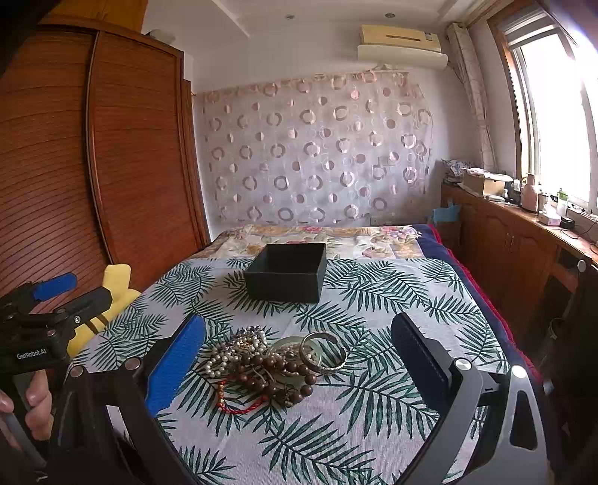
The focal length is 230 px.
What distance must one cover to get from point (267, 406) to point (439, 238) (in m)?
1.388

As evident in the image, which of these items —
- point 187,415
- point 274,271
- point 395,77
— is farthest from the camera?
point 395,77

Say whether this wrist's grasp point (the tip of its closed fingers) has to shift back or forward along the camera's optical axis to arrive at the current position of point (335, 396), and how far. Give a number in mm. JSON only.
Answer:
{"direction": "forward", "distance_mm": 83}

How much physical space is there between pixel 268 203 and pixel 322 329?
81.16 inches

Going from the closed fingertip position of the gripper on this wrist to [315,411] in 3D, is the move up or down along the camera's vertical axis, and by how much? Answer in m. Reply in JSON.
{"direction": "down", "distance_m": 0.131}

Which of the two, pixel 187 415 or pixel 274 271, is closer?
pixel 187 415

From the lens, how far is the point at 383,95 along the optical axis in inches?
65.29

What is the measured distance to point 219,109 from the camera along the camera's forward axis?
76.09 inches

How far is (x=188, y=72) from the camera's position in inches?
67.82

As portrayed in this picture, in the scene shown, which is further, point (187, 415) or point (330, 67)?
point (330, 67)

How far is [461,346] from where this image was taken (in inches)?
9.18

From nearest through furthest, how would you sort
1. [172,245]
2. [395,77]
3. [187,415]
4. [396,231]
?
[187,415] → [172,245] → [396,231] → [395,77]

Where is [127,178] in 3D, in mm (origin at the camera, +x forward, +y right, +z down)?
(829, -805, -347)

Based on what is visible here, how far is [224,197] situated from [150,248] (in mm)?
1407

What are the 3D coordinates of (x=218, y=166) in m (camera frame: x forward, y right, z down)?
(2.182, -0.822, -0.878)

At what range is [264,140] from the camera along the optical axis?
2.016 m

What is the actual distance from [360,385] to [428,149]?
2232 mm

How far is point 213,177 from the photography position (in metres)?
2.237

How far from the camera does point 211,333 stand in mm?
324

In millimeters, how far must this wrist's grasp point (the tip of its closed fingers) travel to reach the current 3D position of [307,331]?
204

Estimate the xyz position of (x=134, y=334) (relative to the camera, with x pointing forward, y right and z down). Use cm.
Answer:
(31.6, -29.2, 14.8)

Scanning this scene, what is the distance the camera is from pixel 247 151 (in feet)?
6.827

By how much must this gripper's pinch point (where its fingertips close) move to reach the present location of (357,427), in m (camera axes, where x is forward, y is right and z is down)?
(0.044, 0.058, 0.138)

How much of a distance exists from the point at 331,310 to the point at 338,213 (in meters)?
1.928

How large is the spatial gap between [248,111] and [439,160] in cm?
191.5

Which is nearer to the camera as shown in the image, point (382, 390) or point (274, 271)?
point (382, 390)

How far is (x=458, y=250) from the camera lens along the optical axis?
1615 mm
